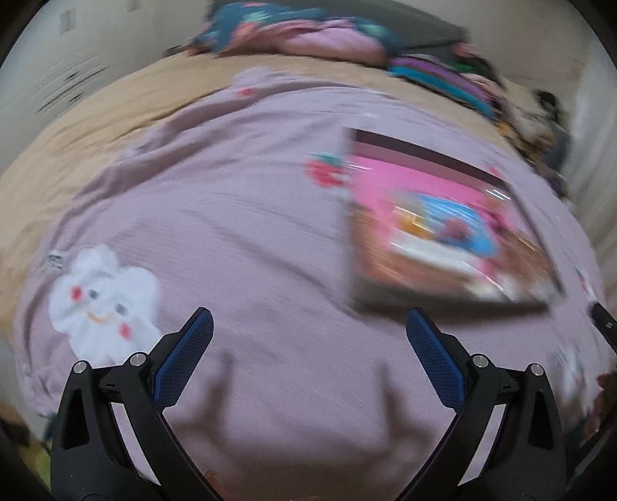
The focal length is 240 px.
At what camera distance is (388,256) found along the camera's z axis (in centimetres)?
17.7

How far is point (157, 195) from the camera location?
0.213 meters

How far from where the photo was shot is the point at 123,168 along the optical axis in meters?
0.207

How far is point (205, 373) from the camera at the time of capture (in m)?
0.131

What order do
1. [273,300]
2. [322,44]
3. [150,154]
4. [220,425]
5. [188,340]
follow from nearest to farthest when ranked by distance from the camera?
[188,340]
[220,425]
[273,300]
[150,154]
[322,44]

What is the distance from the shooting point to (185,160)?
0.255m

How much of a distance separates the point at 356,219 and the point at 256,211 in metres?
0.090

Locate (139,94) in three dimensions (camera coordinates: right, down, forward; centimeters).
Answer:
(-51.1, -45.8, 46.8)

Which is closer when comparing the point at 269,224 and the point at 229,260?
the point at 229,260

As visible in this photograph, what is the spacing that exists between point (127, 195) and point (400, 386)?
1.052 feet

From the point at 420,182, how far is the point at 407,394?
0.863 ft

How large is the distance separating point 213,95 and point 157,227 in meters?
0.393

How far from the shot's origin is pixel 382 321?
17.0 centimetres

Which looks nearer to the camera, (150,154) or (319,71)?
(150,154)

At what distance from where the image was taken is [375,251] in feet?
0.614

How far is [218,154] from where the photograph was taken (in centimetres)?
26.6

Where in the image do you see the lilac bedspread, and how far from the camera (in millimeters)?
[239, 216], 207 millimeters

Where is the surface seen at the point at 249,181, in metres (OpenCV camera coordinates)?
(-0.062, -0.068, 0.239)
